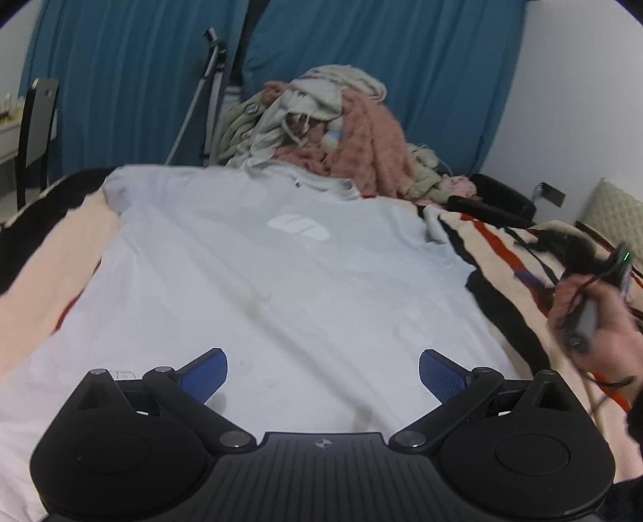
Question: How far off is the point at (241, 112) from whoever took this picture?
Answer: 1.20 meters

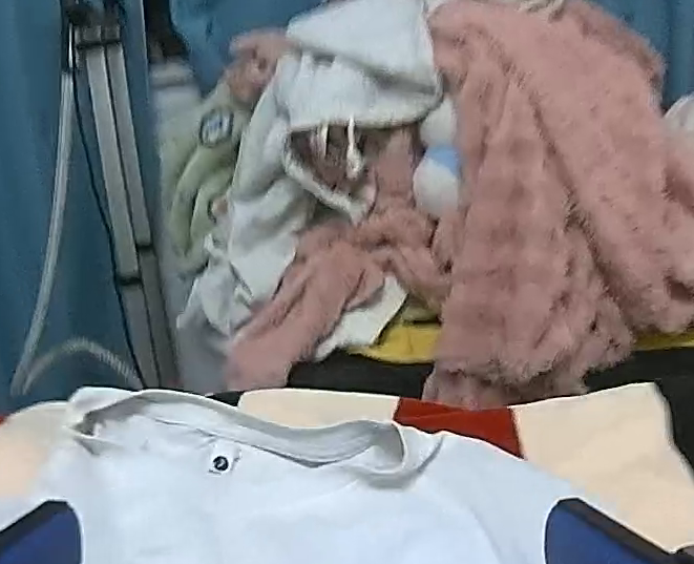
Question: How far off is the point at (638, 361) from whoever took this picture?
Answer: 1.05 meters

